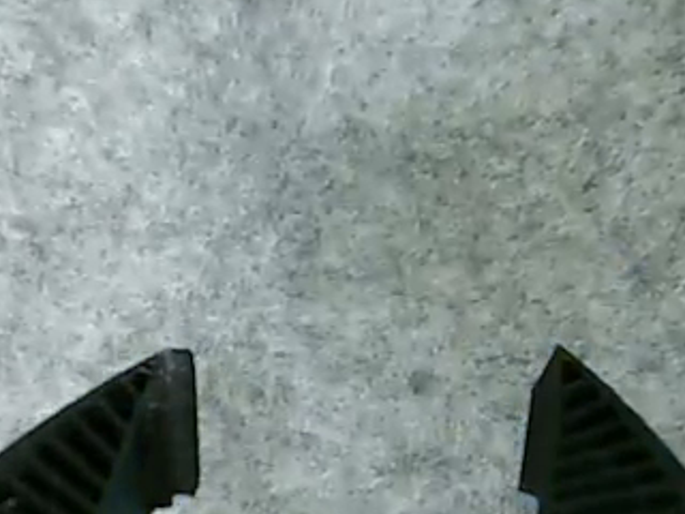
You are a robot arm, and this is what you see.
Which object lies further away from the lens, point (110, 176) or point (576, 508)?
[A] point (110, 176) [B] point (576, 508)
[A]
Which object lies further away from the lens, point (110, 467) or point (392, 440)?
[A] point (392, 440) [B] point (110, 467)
[A]
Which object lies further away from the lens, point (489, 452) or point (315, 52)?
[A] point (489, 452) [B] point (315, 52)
[A]
